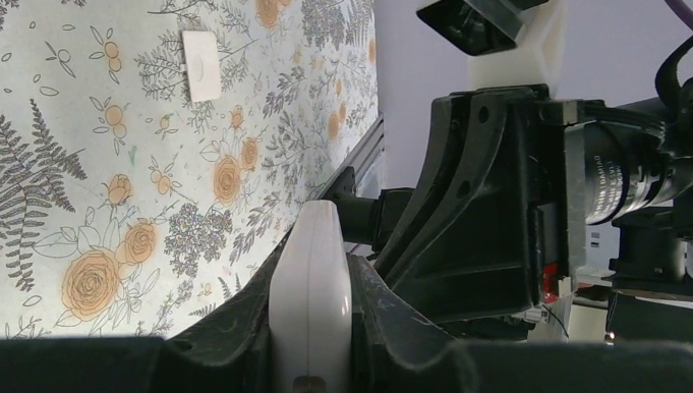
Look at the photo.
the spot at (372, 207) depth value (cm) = 56.8
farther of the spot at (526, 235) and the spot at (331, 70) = spot at (331, 70)
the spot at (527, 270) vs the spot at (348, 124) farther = spot at (348, 124)
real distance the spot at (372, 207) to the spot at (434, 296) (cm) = 36.1
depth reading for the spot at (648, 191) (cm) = 22.0
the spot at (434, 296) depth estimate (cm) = 20.9
